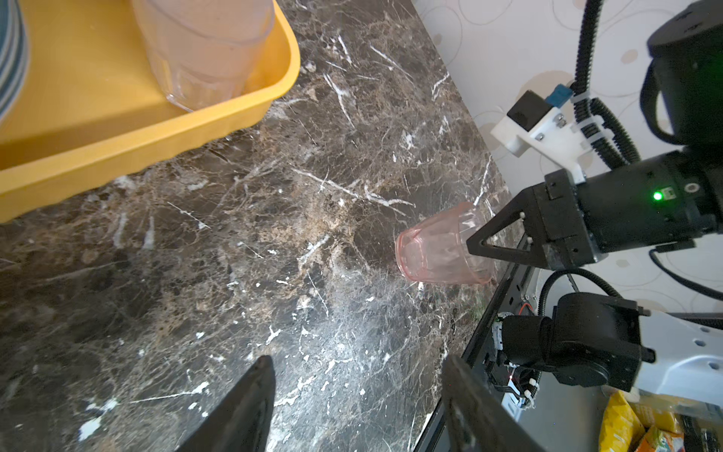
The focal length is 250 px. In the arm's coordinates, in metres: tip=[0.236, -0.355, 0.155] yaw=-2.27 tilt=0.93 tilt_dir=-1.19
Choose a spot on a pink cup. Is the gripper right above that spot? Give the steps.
Pink cup: pixel (434, 251)
Where the gripper would land: (261, 343)
Error right in the picture ≈ 0.152 m
Error up in the picture ≈ 0.079 m
Picture right, in the arm's axes = (cos(yaw), sin(yaw)) = (cos(-2.27), sin(-2.27)) = (-0.644, -0.765)
Picture up, in the arm's axes = (-sin(yaw), cos(yaw)) = (0.765, -0.644)
Move = error right * picture right + error up * picture up = 0.152 * (-0.644, -0.765) + 0.079 * (0.765, -0.644) = (-0.037, -0.167) m
New position = tip + move = (0.236, -0.355) + (-0.037, -0.167) = (0.199, -0.522) m
Distance to move = sqrt((-0.037)^2 + (-0.167)^2) = 0.171 m
Lined up (within 0.02 m)? 0.171 >= 0.02, so no
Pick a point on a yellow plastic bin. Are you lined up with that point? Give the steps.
Yellow plastic bin: pixel (117, 149)
Where the gripper would land: (261, 343)
Error right in the picture ≈ -0.099 m
Error up in the picture ≈ 0.096 m
Picture right, in the arm's axes = (cos(yaw), sin(yaw)) = (cos(-2.27), sin(-2.27)) = (-0.644, -0.765)
Picture up, in the arm's axes = (-sin(yaw), cos(yaw)) = (0.765, -0.644)
Move = error right * picture right + error up * picture up = -0.099 * (-0.644, -0.765) + 0.096 * (0.765, -0.644) = (0.137, 0.014) m
New position = tip + move = (0.236, -0.355) + (0.137, 0.014) = (0.373, -0.341) m
Distance to move = sqrt(0.137^2 + 0.014^2) = 0.138 m
Lined up (within 0.02 m)? 0.138 >= 0.02, so no
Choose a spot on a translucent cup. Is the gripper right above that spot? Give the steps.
Translucent cup: pixel (203, 51)
Where the gripper would land: (261, 343)
Error right in the picture ≈ -0.073 m
Error up in the picture ≈ 0.169 m
Picture right, in the arm's axes = (cos(yaw), sin(yaw)) = (cos(-2.27), sin(-2.27)) = (-0.644, -0.765)
Picture up, in the arm's axes = (-sin(yaw), cos(yaw)) = (0.765, -0.644)
Move = error right * picture right + error up * picture up = -0.073 * (-0.644, -0.765) + 0.169 * (0.765, -0.644) = (0.176, -0.053) m
New position = tip + move = (0.236, -0.355) + (0.176, -0.053) = (0.412, -0.408) m
Distance to move = sqrt(0.176^2 + (-0.053)^2) = 0.184 m
Lined up (within 0.02 m)? 0.184 >= 0.02, so no
